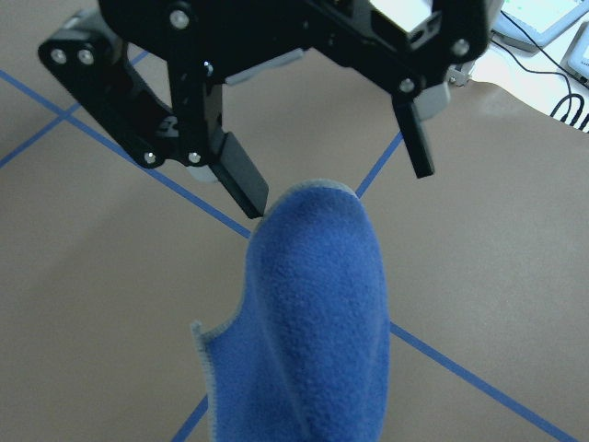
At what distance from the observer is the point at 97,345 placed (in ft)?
1.432

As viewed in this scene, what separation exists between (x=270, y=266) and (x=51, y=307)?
0.380 metres

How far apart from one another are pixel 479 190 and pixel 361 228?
0.396m

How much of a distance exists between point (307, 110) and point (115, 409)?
1.425ft

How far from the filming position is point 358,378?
161mm

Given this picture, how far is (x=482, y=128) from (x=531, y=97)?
0.219 metres

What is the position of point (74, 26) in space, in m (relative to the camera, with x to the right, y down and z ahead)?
(-0.076, -0.066, 0.145)

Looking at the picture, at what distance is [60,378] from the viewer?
420 millimetres

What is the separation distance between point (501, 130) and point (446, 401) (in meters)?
0.377

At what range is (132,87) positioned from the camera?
0.540 feet

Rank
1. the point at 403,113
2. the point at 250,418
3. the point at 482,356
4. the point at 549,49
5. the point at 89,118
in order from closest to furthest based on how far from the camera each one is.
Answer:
the point at 403,113 < the point at 250,418 < the point at 482,356 < the point at 89,118 < the point at 549,49

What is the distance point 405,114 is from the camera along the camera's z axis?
0.530ft

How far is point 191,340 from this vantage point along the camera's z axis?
44.2 centimetres

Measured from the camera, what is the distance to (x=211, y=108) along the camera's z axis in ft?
0.537

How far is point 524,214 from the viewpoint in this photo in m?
0.528

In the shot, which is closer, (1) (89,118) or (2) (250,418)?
(2) (250,418)

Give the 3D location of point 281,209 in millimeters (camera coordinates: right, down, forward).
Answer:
(-7, -5, 206)

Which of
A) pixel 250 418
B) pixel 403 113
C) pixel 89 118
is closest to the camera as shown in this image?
pixel 403 113

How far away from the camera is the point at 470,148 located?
577 millimetres

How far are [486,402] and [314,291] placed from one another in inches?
13.42

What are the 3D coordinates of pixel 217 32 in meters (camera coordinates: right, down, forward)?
(-0.026, -0.062, 0.141)

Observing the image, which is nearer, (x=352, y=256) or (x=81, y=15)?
(x=81, y=15)
